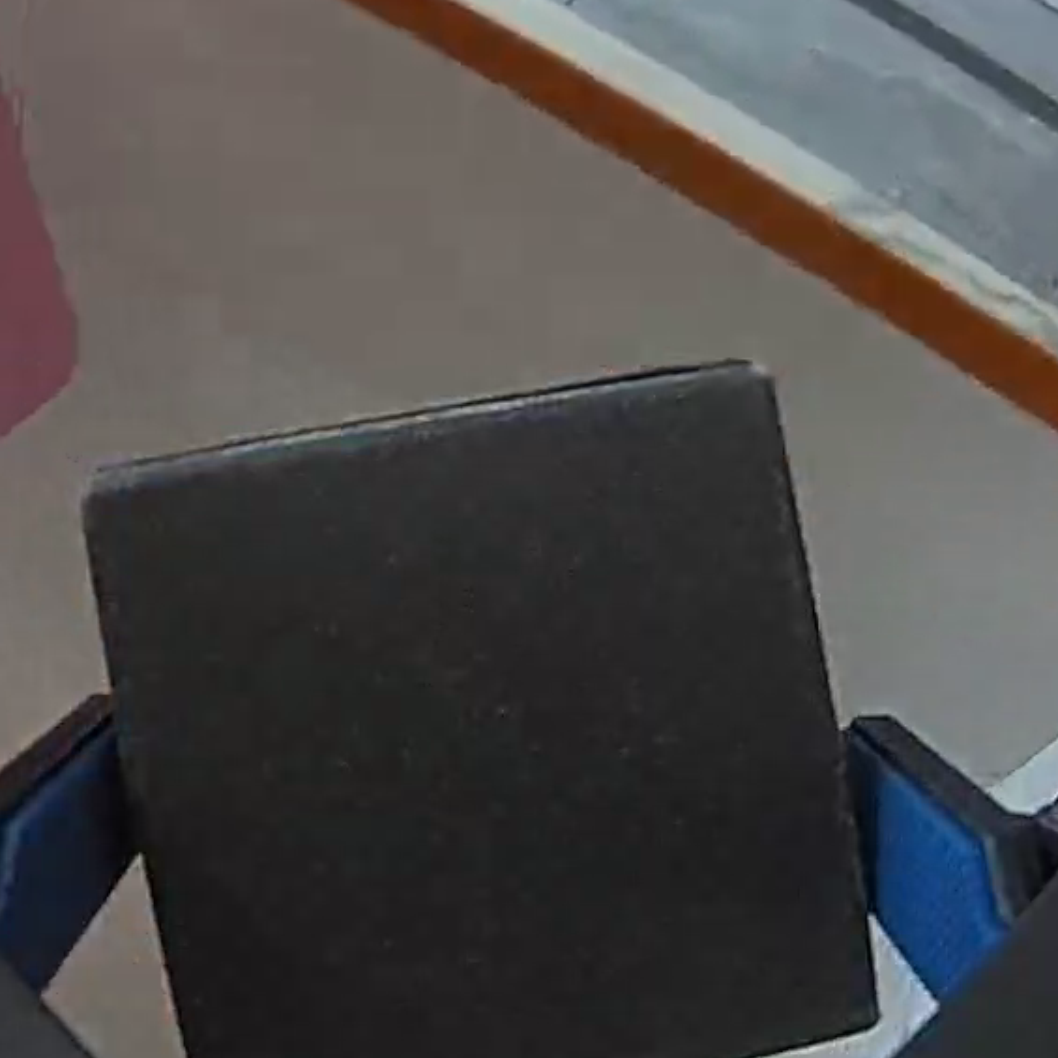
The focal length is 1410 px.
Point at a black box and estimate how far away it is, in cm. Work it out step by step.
Location: (467, 712)
Edges: (133, 813), (829, 695)
Apparent size = √((829 - 133)² + (813 - 695)²) = 706 px
Physical size ≈ 6.4 cm
Distance = focal length · physical size / apparent size = 1410 · 6.4 / 706 = 12.8 cm
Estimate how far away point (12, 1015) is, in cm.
6.6
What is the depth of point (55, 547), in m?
0.292
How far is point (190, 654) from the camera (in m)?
0.124
